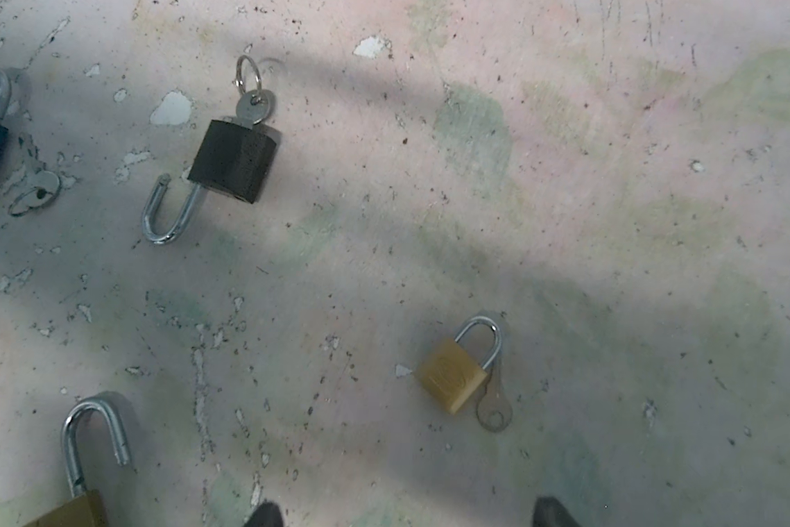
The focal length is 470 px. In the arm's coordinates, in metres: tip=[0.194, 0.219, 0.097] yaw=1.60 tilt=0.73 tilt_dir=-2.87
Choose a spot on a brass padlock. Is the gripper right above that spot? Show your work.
Brass padlock: pixel (453, 374)
Going straight down, the gripper lands at: (444, 457)
Gap right in the picture ≈ 0.005 m
Gap up in the picture ≈ 0.029 m
Picture right, in the arm's axes = (cos(yaw), sin(yaw)) = (cos(1.60), sin(1.60)) = (-0.029, 1.000)
Picture up, in the arm's axes = (-sin(yaw), cos(yaw)) = (-1.000, -0.029)
Move = gap right × picture right + gap up × picture up = 0.005 × (-0.029, 1.000) + 0.029 × (-1.000, -0.029) = (-0.029, 0.004) m
Goal = tip + move = (0.194, 0.219) + (-0.029, 0.004) = (0.165, 0.223) m
Distance to move = √((-0.029)² + 0.004²) = 0.029 m
Lined up (within 0.02 m)? 0.029 ≥ 0.02, so no
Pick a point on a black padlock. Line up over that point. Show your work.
Black padlock: pixel (235, 155)
Going straight down, the gripper lands at: (444, 457)
Gap right in the picture ≈ -0.087 m
Gap up in the picture ≈ 0.116 m
Picture right, in the arm's axes = (cos(yaw), sin(yaw)) = (cos(1.60), sin(1.60)) = (-0.029, 1.000)
Picture up, in the arm's axes = (-sin(yaw), cos(yaw)) = (-1.000, -0.029)
Move = gap right × picture right + gap up × picture up = -0.087 × (-0.029, 1.000) + 0.116 × (-1.000, -0.029) = (-0.113, -0.090) m
Goal = tip + move = (0.194, 0.219) + (-0.113, -0.090) = (0.081, 0.129) m
Distance to move = √((-0.113)² + (-0.090)²) = 0.144 m
Lined up to begin with (within 0.02 m)? 0.144 ≥ 0.02, so no
